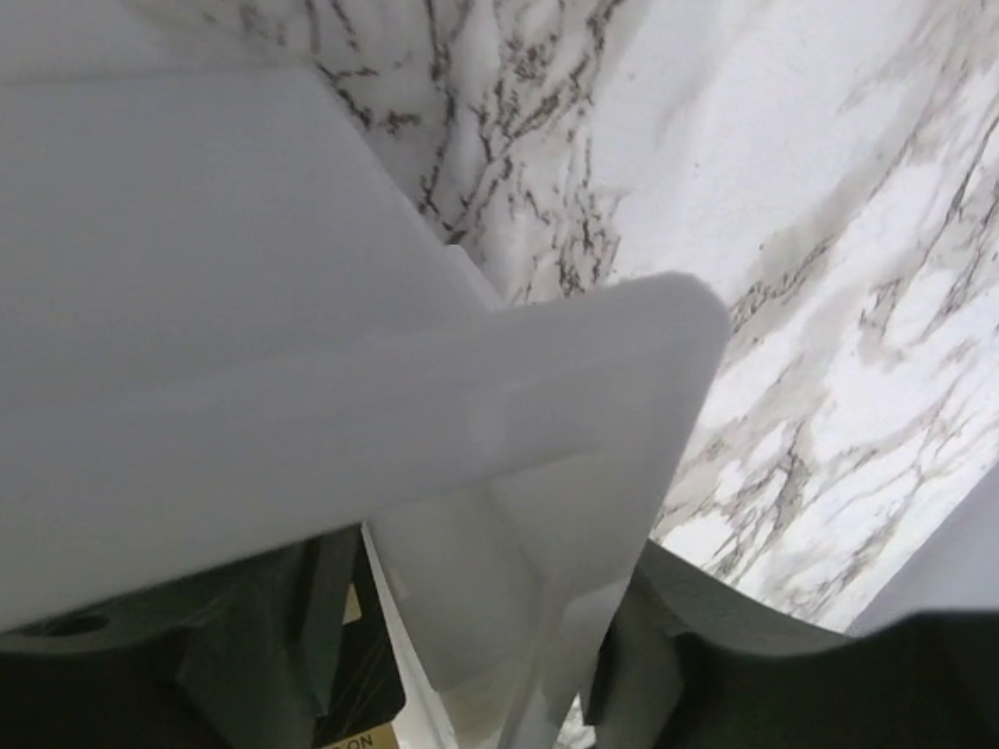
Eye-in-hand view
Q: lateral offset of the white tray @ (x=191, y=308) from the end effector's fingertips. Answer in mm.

left by 19

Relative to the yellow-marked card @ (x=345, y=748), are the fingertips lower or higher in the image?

higher

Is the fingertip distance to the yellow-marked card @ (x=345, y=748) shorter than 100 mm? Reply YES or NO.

YES

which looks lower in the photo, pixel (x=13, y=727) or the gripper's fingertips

pixel (x=13, y=727)

